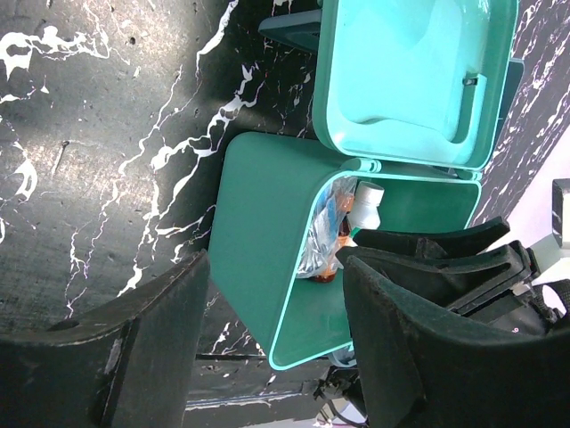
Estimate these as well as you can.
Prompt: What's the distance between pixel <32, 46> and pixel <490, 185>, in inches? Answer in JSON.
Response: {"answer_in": 26.9}

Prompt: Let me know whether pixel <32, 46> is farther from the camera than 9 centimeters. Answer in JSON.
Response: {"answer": true}

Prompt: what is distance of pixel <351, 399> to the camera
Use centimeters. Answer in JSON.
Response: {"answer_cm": 63.0}

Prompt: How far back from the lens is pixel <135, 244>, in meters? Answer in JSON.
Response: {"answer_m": 0.286}

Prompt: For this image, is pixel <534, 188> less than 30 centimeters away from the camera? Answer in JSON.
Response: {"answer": false}

